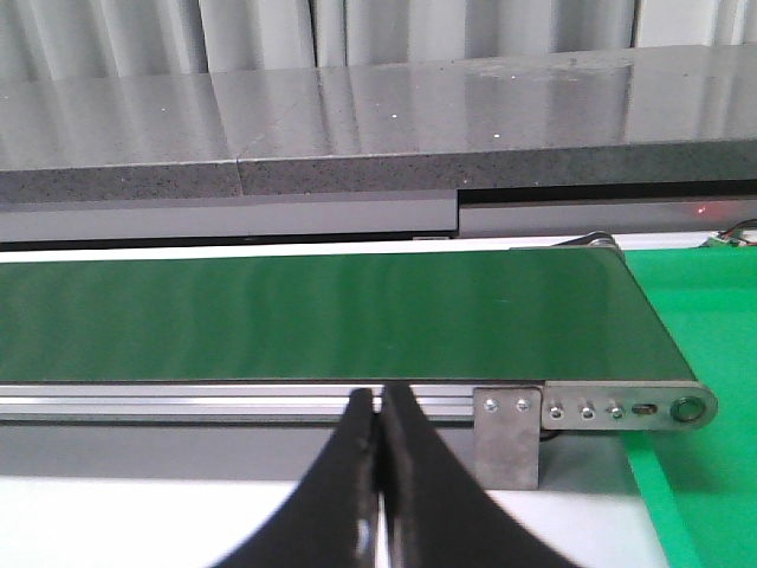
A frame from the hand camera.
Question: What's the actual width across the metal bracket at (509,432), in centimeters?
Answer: 3.4 centimeters

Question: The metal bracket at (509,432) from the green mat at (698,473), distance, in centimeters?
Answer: 11.0 centimeters

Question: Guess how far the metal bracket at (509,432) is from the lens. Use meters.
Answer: 0.304 meters

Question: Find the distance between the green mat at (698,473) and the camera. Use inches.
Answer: 12.6 inches

